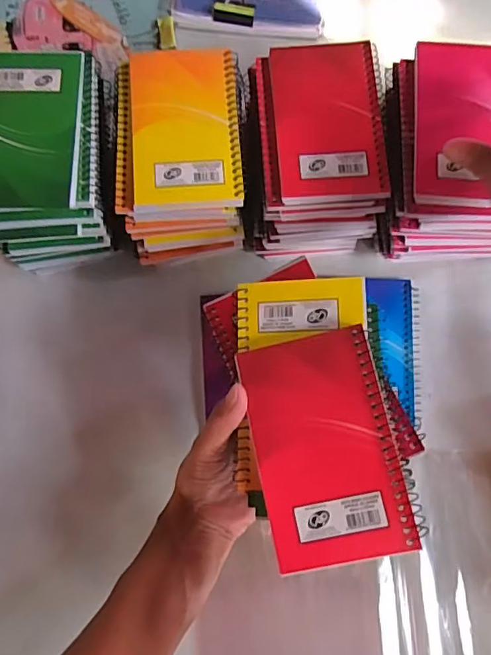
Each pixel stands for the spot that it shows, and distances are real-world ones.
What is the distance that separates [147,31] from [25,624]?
0.552 m

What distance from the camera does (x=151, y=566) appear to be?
0.322 m

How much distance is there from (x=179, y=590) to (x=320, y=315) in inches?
7.46

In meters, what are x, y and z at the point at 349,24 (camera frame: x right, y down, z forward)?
(0.108, -0.314, 0.523)

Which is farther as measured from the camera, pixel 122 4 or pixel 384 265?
pixel 122 4

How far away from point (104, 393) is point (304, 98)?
28.8 centimetres

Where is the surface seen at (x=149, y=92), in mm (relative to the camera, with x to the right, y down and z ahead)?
(-75, -183, 396)

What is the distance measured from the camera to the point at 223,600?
0.382 m

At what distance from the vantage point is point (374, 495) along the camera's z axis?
287 millimetres

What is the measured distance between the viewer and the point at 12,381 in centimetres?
43.7

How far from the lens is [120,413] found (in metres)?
0.429

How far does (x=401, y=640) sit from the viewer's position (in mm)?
392

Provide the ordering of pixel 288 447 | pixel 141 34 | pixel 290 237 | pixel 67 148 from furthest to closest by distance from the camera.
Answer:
pixel 141 34 > pixel 290 237 > pixel 67 148 > pixel 288 447

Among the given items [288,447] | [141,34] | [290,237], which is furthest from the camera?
[141,34]

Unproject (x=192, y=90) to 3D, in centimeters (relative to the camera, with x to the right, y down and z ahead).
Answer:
(-4.2, -18.5, 39.6)

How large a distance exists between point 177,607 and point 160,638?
0.019 metres

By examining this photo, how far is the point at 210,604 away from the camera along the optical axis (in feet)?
1.248

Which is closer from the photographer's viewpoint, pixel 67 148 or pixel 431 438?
pixel 67 148

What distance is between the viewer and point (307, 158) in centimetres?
38.1

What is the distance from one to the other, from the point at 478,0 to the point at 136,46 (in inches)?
14.35

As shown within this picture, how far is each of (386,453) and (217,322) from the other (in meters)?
0.142

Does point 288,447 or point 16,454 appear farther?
point 16,454

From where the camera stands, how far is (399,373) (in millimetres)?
432
